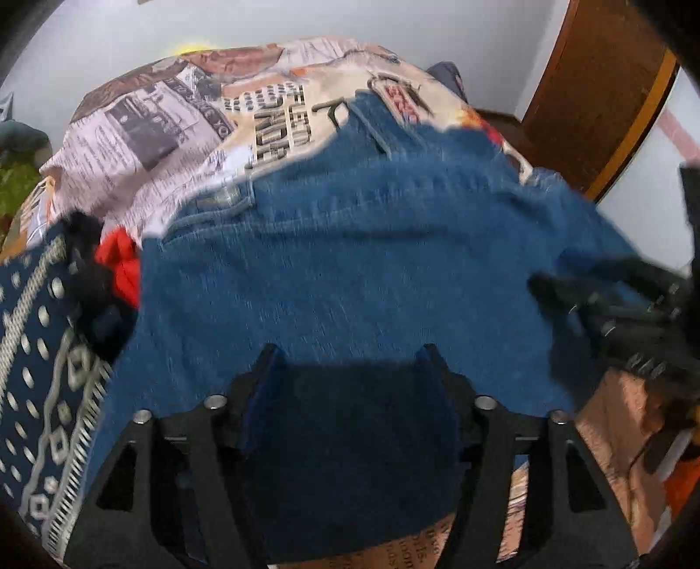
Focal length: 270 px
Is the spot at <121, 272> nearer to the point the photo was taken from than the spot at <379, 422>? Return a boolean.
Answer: false
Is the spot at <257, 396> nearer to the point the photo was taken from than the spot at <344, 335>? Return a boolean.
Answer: true
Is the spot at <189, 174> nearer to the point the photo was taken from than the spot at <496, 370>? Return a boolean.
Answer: false
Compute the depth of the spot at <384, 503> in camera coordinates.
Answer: 91 millimeters
